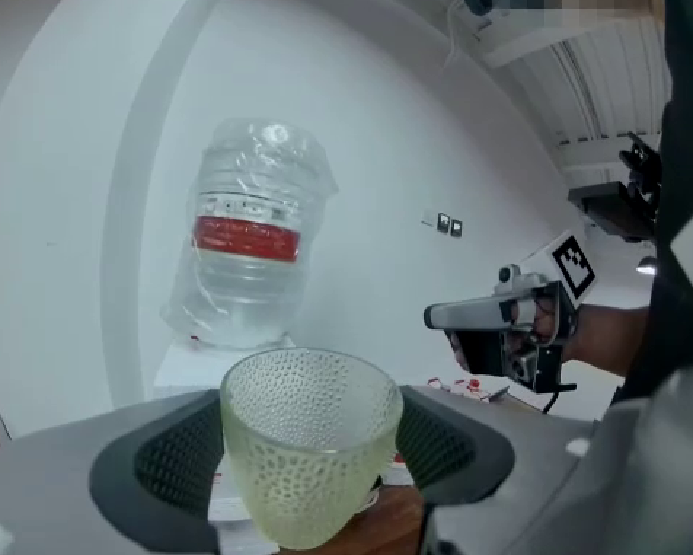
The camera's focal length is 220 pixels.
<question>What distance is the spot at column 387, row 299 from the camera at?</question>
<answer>About 1.054m.</answer>
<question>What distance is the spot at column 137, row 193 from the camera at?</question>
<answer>About 0.423m.</answer>
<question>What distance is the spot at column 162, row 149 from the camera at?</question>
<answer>About 0.496m.</answer>
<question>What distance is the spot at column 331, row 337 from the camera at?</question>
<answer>About 0.910m.</answer>
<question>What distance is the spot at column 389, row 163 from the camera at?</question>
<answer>About 1.002m.</answer>
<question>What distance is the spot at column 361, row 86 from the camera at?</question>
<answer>About 0.887m.</answer>
